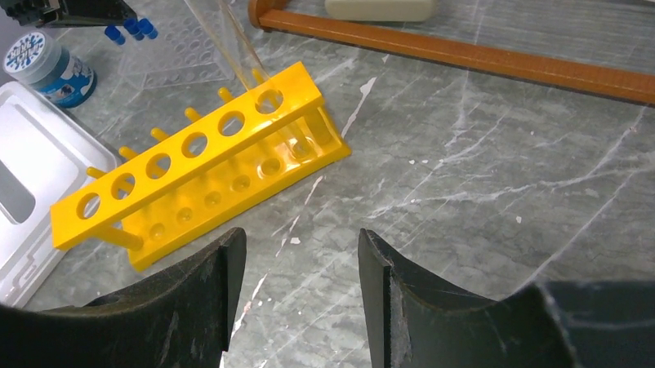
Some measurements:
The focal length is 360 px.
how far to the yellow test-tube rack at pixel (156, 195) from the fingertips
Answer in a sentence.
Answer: The distance from the fingertips to the yellow test-tube rack is 15.7 centimeters.
